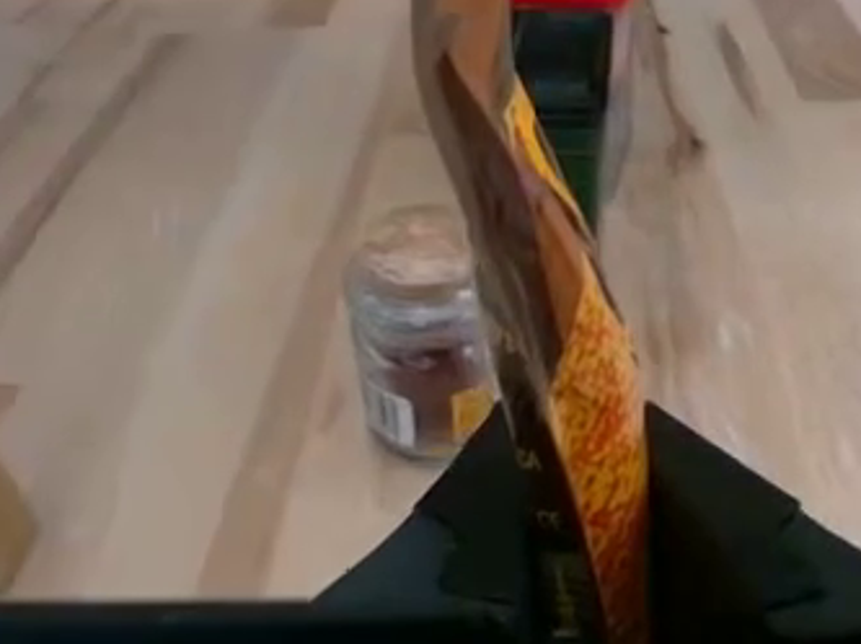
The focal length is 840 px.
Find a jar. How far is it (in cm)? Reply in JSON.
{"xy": [412, 303], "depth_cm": 18.9}
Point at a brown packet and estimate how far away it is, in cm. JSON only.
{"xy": [567, 373], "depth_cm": 7.2}
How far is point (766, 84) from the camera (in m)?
0.37
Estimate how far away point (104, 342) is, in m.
0.26
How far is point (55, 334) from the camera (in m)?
0.26
